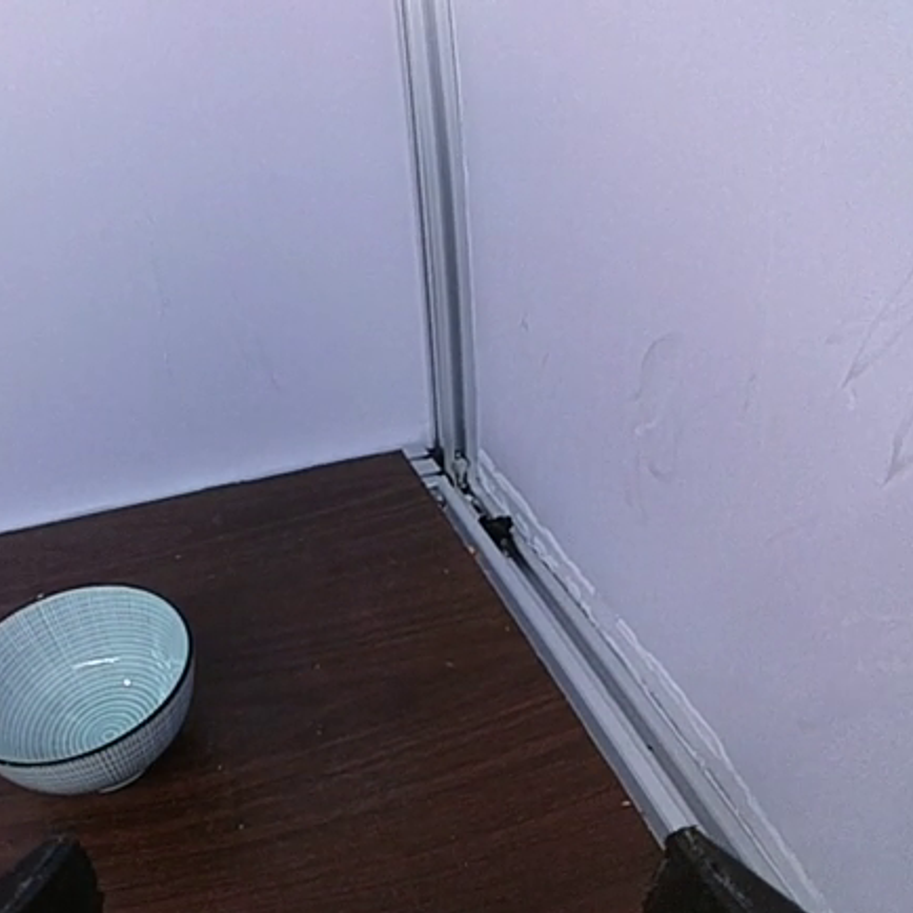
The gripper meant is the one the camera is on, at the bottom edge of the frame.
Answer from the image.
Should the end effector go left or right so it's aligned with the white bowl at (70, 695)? Looks like left.
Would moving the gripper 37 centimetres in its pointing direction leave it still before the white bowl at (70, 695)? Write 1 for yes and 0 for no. 0
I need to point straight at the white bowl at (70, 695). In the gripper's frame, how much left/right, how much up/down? Shift 13.8 centimetres to the left and 12.0 centimetres down.
